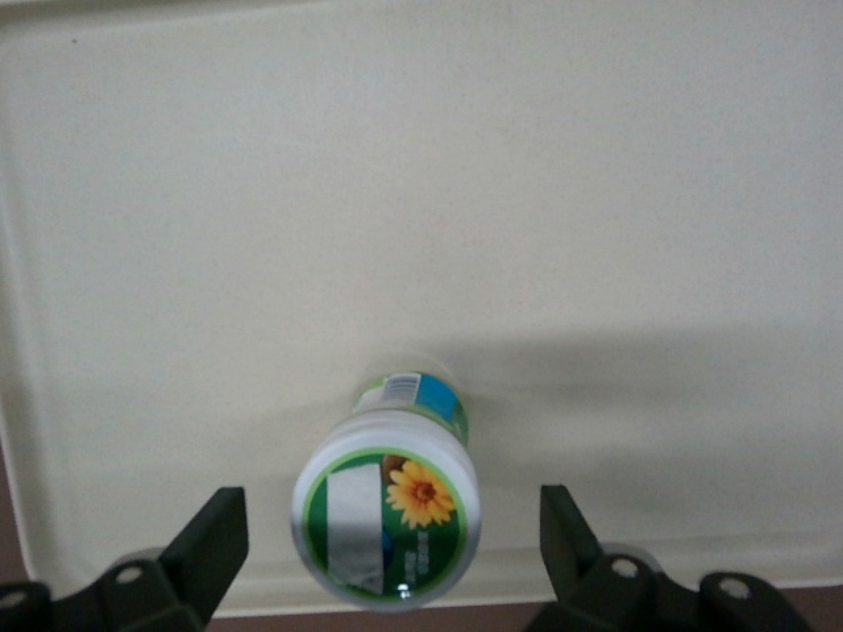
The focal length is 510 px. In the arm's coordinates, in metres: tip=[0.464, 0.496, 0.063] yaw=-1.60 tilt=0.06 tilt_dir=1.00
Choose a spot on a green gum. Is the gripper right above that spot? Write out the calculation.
Green gum: pixel (390, 528)
Going straight down, the gripper lands at: (395, 491)
Error right in the image ≈ -0.001 m
Error up in the image ≈ -0.006 m
Image right, in the arm's axes = (cos(yaw), sin(yaw)) = (cos(-1.60), sin(-1.60)) = (-0.029, -1.000)
Image up, in the arm's axes = (-sin(yaw), cos(yaw)) = (1.000, -0.029)
Move = error right · image right + error up · image up = -0.001 · (-0.029, -1.000) + (-0.006) · (1.000, -0.029) = (-0.006, 0.001) m
New position = tip + move = (0.464, 0.496) + (-0.006, 0.001) = (0.458, 0.497) m
Distance to move = √((-0.006)² + 0.001²) = 0.006 m
Lined up (within 0.02 m)? 0.006 < 0.02, so yes
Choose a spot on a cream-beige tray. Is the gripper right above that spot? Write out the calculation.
Cream-beige tray: pixel (395, 198)
Going straight down, the gripper lands at: (395, 491)
Error right in the image ≈ -0.006 m
Error up in the image ≈ 0.097 m
Image right, in the arm's axes = (cos(yaw), sin(yaw)) = (cos(-1.60), sin(-1.60)) = (-0.029, -1.000)
Image up, in the arm's axes = (-sin(yaw), cos(yaw)) = (1.000, -0.029)
Move = error right · image right + error up · image up = -0.006 · (-0.029, -1.000) + 0.097 · (1.000, -0.029) = (0.097, 0.003) m
New position = tip + move = (0.464, 0.496) + (0.097, 0.003) = (0.561, 0.499) m
Distance to move = √(0.097² + 0.003²) = 0.097 m
Lined up (within 0.02 m)? 0.097 ≥ 0.02, so no
